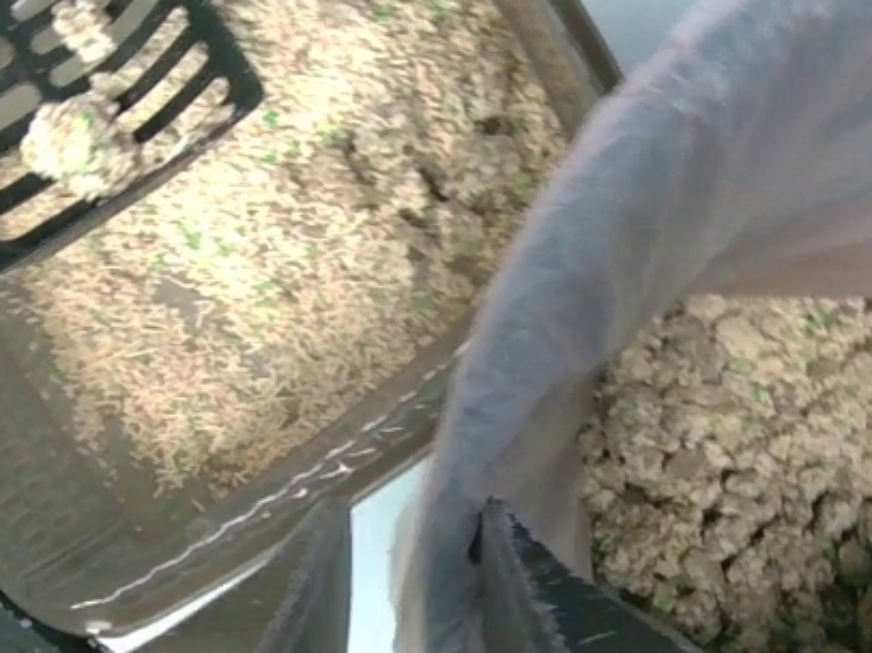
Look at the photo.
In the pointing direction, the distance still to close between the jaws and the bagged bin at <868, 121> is 7.0 cm.
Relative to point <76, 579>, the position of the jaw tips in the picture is higher.
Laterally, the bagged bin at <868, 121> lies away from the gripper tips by 9.1 cm to the right.
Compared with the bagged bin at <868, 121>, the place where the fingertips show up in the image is lower.
